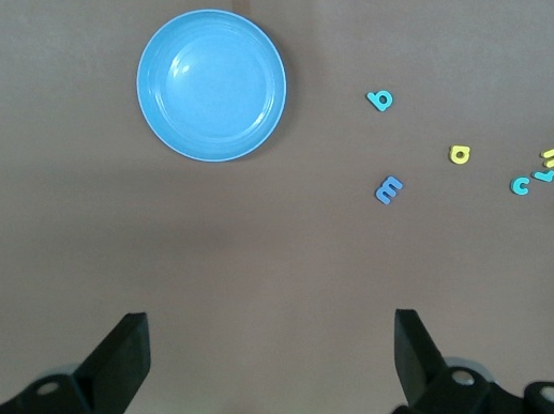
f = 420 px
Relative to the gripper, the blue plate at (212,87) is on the left.
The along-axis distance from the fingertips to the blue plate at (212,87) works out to 41.3 centimeters.
